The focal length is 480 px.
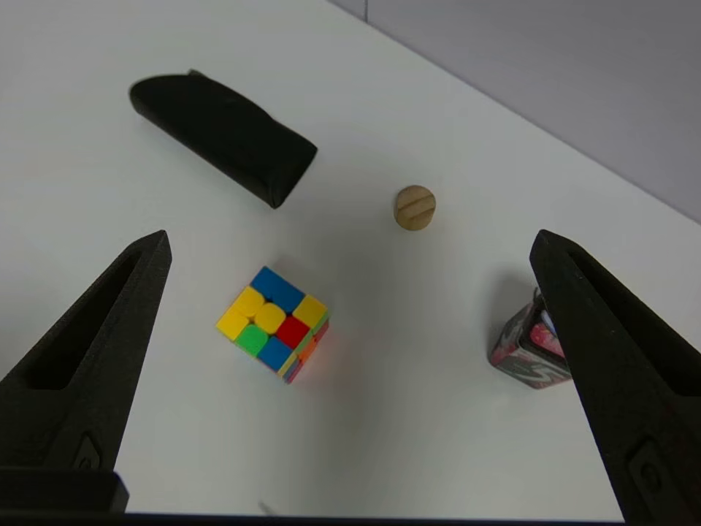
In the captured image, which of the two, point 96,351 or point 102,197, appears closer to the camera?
point 96,351

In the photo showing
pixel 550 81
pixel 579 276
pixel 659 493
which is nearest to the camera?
pixel 659 493

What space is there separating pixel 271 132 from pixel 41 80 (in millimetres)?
282

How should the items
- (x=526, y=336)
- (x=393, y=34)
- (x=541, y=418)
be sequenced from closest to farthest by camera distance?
(x=526, y=336) → (x=541, y=418) → (x=393, y=34)

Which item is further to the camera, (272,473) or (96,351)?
(272,473)

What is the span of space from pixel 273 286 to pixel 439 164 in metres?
0.205

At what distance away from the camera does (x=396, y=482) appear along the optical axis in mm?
335

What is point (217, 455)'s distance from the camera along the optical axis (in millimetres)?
339

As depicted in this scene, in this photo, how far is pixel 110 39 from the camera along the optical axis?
1.658 feet

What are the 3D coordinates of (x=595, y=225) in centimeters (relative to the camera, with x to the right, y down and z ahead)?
(20.6, -3.2, 41.9)

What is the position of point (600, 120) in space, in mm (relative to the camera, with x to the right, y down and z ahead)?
(206, -118, 411)

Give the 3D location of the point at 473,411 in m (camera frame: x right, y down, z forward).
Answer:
(0.089, 0.109, 0.356)

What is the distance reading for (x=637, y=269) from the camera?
0.403 meters

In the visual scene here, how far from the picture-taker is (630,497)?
0.268ft

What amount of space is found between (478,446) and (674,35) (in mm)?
305

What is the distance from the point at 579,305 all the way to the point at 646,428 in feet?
0.091

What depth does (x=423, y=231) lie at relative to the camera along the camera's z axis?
16.34 inches

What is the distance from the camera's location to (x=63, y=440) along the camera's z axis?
0.206 feet

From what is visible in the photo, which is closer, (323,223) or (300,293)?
(300,293)

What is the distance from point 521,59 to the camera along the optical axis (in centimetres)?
41.9

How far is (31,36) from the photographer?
0.508 m

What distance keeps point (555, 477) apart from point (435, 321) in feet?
0.441

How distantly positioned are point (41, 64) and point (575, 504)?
643 mm
